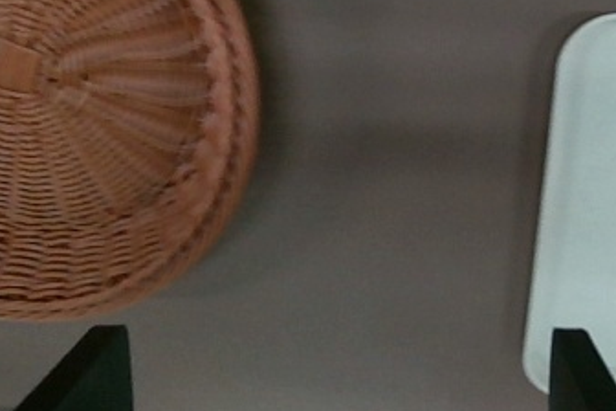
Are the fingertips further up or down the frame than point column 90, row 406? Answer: In the frame, the fingertips appear further up.
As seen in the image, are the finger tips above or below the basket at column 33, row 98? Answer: The finger tips appear below the basket at column 33, row 98 in the image.
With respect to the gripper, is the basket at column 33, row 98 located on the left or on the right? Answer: Hmm, left.
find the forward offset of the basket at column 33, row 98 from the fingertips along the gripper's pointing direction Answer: Something like 26.2 centimetres.
